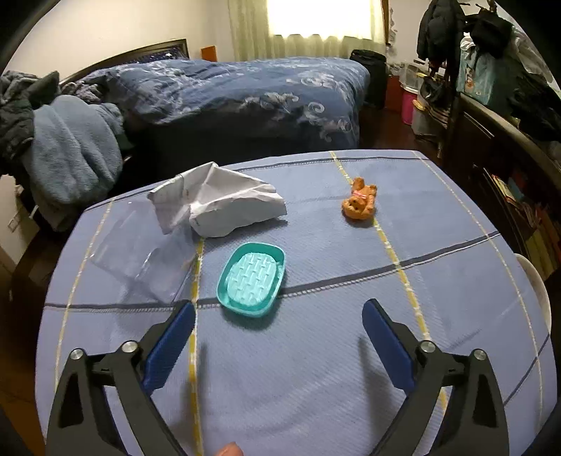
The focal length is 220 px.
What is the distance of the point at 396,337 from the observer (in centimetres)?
7.4

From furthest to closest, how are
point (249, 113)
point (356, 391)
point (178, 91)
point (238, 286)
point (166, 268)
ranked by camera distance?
1. point (178, 91)
2. point (249, 113)
3. point (166, 268)
4. point (238, 286)
5. point (356, 391)

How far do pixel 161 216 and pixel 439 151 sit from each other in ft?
6.18

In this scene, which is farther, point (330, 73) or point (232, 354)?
point (330, 73)

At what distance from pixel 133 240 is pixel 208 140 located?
1.165 ft

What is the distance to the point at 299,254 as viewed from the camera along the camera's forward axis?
167 mm

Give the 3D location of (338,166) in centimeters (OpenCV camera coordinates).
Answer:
(7.7, -9.2, 24.9)

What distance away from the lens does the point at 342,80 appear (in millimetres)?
407

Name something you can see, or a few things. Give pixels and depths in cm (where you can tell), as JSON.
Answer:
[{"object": "teal soap dish", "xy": [251, 277], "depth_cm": 14.5}, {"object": "clear plastic bag", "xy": [140, 253]}, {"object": "crumpled white paper", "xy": [217, 203], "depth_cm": 16.6}, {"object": "orange toy bear", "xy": [359, 205], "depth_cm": 17.7}, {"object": "blue checked tablecloth", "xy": [350, 351], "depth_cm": 11.6}, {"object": "bed", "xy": [245, 95], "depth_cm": 37.7}]

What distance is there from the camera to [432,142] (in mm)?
1443

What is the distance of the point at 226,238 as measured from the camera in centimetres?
18.2

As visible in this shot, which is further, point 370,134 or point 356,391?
point 370,134

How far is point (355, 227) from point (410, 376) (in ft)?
0.47

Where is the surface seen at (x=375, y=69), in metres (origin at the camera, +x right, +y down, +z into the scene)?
(1.127, -1.949, 1.670)

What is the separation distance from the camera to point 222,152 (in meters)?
0.47

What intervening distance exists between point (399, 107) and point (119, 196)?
2808mm

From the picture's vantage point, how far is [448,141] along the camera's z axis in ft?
3.02

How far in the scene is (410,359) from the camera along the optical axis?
60 millimetres
